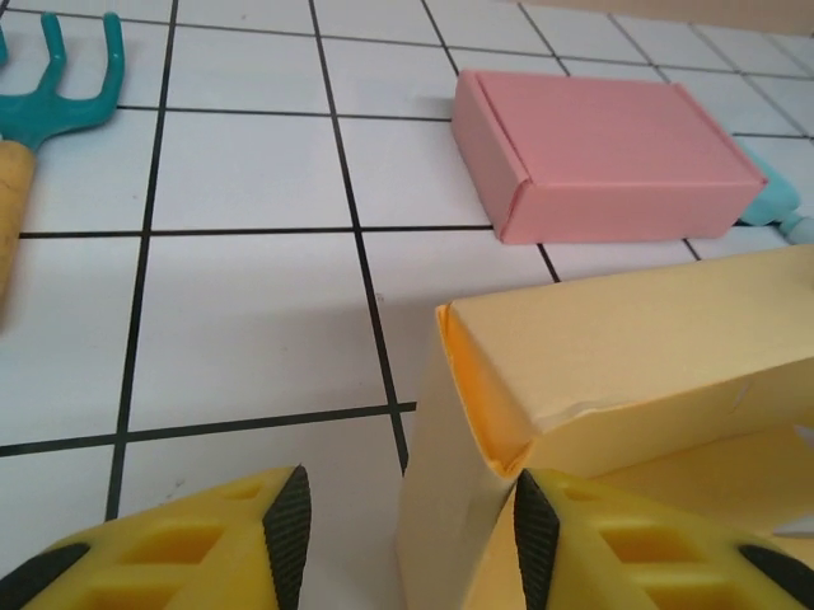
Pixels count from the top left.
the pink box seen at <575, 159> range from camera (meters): 0.26
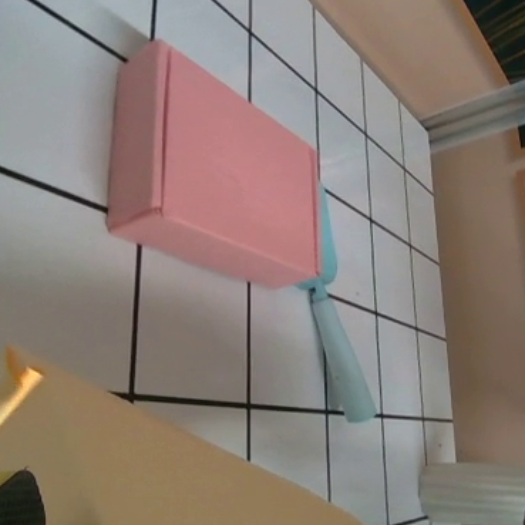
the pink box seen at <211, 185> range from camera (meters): 0.32
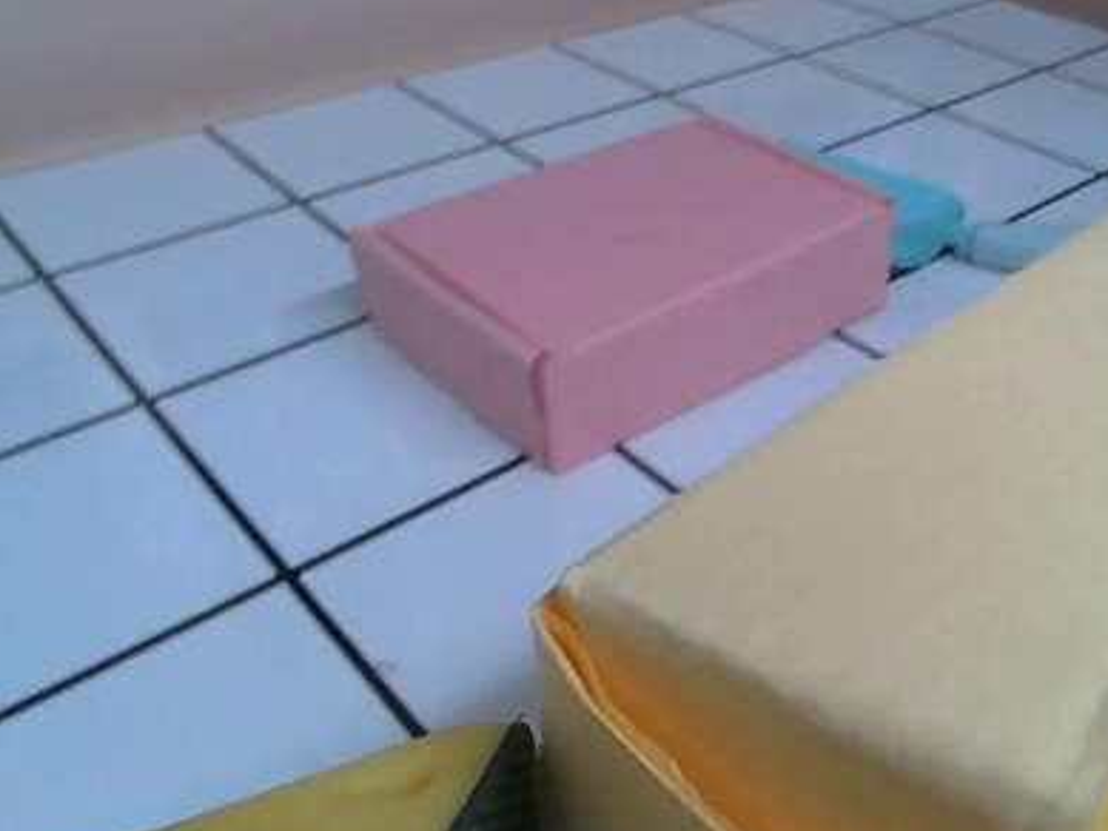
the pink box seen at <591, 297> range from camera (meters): 0.34
